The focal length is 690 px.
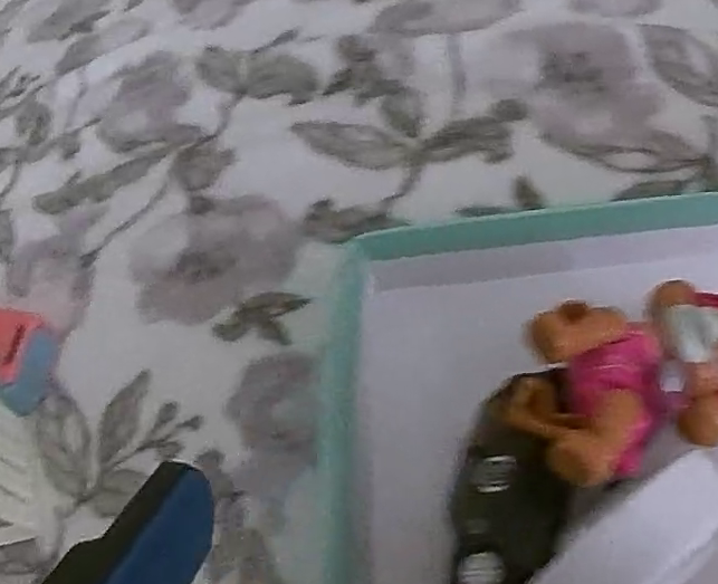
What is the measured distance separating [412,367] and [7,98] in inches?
12.94

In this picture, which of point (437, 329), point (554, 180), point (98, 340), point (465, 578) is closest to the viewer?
point (465, 578)

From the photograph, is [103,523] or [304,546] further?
[103,523]

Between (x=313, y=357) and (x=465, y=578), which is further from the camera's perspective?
(x=313, y=357)

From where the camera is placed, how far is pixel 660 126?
244mm

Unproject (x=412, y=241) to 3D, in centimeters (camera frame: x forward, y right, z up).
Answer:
(21.6, 1.7, 1.6)

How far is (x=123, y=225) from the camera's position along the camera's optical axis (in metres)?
0.292

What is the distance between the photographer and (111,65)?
36.1 cm

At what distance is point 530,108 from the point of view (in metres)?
0.262

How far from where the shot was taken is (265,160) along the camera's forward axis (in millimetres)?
287

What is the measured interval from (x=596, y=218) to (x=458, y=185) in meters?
0.066

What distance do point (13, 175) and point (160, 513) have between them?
305mm

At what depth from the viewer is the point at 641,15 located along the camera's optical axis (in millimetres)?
277

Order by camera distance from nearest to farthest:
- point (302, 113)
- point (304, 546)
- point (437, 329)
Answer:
point (304, 546)
point (437, 329)
point (302, 113)

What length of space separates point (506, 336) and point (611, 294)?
37 millimetres

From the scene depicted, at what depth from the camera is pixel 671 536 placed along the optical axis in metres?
0.132

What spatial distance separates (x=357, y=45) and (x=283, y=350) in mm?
151

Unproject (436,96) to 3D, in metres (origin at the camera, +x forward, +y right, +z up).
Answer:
(0.278, 0.031, 0.081)

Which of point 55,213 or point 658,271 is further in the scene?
point 55,213

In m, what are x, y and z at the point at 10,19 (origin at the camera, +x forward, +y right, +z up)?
(0.446, -0.275, 0.198)

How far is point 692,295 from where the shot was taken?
0.177 metres

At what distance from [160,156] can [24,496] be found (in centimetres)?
16.0

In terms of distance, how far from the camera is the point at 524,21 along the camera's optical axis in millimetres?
290
